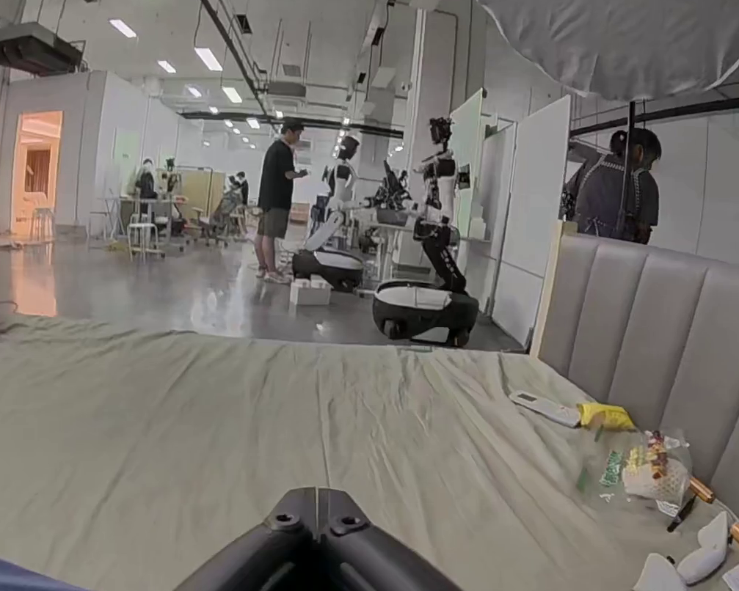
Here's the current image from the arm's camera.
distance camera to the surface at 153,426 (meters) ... 0.517
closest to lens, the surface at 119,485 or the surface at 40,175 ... surface at 119,485
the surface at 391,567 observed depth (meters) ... 0.069
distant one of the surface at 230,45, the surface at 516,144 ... surface at 230,45
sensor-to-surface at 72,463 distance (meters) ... 0.390
